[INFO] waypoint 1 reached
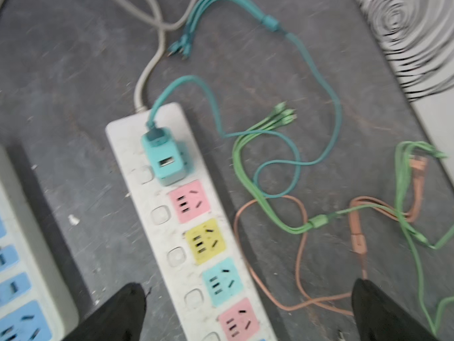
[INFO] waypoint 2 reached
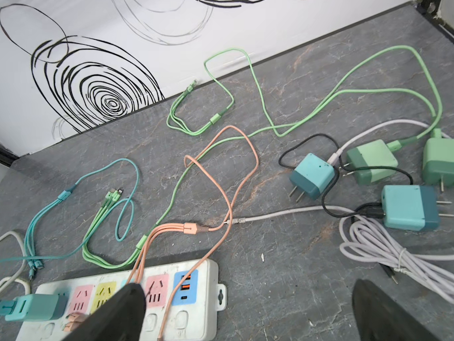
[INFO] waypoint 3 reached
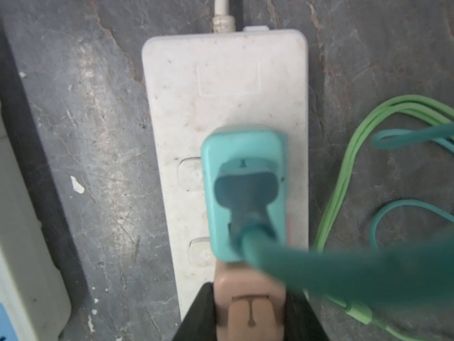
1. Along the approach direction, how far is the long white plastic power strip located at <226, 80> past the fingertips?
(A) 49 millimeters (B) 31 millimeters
A
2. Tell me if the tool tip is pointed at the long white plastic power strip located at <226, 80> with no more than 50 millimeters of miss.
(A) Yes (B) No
B
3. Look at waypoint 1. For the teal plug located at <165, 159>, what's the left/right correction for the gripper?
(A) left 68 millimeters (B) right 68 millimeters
A
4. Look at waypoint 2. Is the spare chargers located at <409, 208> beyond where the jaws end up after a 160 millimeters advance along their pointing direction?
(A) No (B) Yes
A
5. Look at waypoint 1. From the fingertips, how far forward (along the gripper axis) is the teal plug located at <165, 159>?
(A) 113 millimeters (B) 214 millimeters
A
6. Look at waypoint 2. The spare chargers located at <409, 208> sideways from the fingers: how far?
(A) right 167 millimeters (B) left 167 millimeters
A
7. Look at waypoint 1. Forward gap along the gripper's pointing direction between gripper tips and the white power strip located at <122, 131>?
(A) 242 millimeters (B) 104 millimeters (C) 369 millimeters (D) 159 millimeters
D
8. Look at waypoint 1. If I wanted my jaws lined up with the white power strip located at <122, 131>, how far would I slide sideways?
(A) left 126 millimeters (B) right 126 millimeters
A
